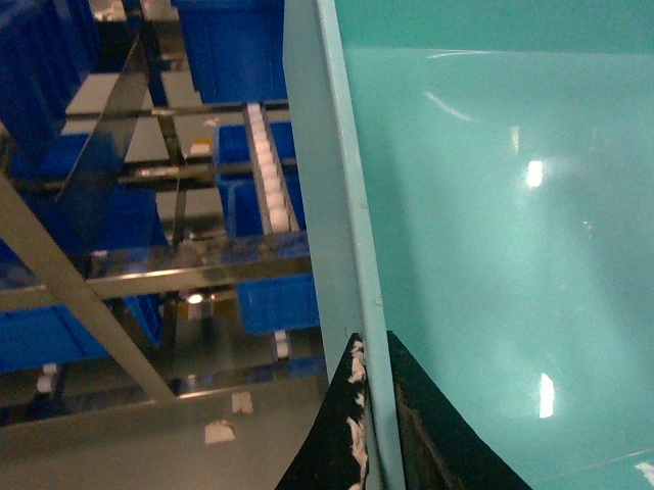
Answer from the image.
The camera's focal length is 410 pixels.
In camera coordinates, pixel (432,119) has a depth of 0.212 m.
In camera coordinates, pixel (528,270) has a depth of 0.205 m.
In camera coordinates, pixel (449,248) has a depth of 0.197 m.
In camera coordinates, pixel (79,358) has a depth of 0.749 m.
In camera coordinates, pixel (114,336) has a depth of 0.511 m.
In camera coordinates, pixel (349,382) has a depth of 0.075 m.
